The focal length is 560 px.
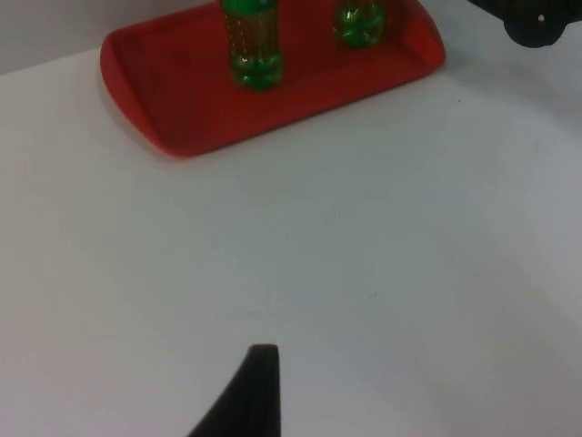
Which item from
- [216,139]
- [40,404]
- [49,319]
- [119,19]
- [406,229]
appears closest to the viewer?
[40,404]

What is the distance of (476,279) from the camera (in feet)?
1.537

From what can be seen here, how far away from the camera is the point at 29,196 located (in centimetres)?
54.6

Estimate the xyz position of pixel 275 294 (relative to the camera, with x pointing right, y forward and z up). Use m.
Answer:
(-0.016, 0.466, -0.055)

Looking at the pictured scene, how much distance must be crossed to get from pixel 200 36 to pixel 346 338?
453 millimetres

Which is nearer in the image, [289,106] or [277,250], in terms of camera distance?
[277,250]

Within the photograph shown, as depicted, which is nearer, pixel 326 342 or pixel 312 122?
pixel 326 342

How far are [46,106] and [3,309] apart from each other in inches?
10.53

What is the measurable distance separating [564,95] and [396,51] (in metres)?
0.195

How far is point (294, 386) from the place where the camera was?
0.414m

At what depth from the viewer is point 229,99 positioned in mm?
625

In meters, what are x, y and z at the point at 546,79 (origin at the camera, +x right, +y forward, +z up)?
(0.285, 0.636, 0.168)

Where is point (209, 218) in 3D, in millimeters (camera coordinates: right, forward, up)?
(-79, 521, 9)

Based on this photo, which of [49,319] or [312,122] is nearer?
[49,319]

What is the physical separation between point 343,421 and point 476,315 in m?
0.140

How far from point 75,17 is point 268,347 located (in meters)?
0.477

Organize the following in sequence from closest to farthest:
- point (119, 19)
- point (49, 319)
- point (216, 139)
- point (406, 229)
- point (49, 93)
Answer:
point (49, 319) < point (406, 229) < point (216, 139) < point (49, 93) < point (119, 19)

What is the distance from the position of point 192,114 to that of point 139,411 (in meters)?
0.329

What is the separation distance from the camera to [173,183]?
1.809ft

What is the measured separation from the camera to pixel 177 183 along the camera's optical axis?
1.809ft

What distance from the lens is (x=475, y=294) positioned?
46.0 centimetres

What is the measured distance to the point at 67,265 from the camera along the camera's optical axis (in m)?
0.492

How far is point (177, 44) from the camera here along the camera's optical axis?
69.8cm
